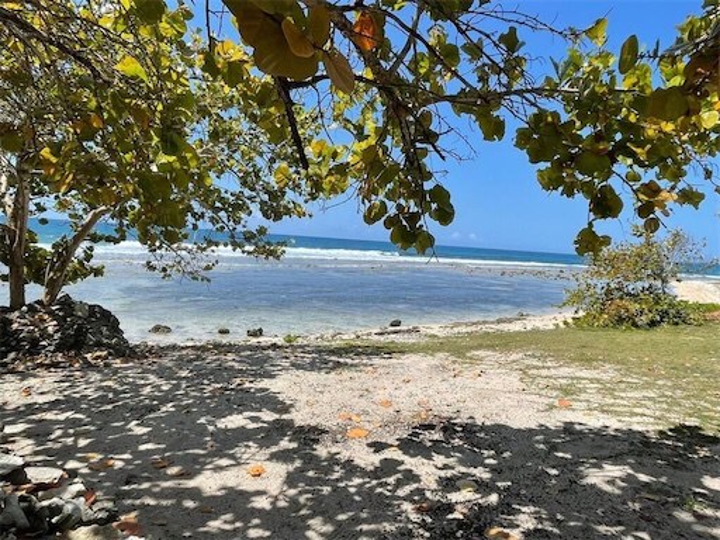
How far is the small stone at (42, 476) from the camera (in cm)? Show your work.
Opposite edges: (26, 474), (65, 474)
Physical size ≈ 23.9 cm
Apparent size = 65 − 26 = 39 px
Focal length ≈ 540 px
Depth = focal length × physical size / apparent size = 540 × 23.9 / 39 = 330.9 cm
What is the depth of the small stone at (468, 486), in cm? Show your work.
Opposite edges: (456, 485), (477, 485)
Physical size ≈ 13.7 cm
Apparent size = 477 − 456 = 21 px
Depth = focal length × physical size / apparent size = 540 × 13.7 / 21 = 352.3 cm
